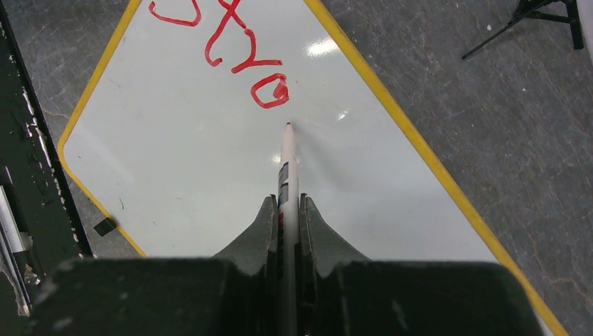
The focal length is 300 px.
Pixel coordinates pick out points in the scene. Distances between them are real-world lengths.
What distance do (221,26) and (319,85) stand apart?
68 mm

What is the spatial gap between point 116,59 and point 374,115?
185 millimetres

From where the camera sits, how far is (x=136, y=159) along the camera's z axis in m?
0.250

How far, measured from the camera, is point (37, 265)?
308 millimetres

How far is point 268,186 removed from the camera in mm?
217

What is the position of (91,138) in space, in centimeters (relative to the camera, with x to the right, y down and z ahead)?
(-17.5, -2.6, 25.8)

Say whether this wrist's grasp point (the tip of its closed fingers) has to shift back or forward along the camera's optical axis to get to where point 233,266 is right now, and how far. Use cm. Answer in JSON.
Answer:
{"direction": "back", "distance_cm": 11.5}

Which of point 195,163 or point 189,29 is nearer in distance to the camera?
point 189,29

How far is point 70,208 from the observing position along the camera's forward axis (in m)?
0.315

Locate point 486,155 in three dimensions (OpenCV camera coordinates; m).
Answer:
(0.256, -0.019, 0.402)

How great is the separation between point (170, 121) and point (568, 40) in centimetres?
54.3

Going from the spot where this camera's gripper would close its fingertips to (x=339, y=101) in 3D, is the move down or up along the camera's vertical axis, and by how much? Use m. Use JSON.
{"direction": "up", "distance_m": 0.055}

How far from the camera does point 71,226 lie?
0.315 m

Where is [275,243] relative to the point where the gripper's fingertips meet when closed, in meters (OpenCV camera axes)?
(-0.004, 0.005, -0.063)

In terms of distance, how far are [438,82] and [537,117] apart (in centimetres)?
15.9

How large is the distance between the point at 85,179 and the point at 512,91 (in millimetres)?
526

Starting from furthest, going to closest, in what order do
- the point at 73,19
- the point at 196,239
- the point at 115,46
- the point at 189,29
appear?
the point at 73,19, the point at 196,239, the point at 115,46, the point at 189,29

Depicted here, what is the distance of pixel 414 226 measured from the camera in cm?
18.5

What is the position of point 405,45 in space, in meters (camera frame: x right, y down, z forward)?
(0.142, -0.157, 0.384)

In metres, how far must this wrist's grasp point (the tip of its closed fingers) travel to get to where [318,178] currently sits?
0.052

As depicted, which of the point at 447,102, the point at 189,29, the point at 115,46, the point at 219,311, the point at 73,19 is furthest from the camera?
the point at 447,102

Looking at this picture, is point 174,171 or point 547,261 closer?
point 174,171

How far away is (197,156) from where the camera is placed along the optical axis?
0.226 metres

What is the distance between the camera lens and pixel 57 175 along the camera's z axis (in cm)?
31.3

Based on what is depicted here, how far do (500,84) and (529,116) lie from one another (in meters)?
0.062

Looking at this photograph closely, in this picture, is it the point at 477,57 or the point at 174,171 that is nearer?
the point at 174,171

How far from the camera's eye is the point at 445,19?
1.296ft
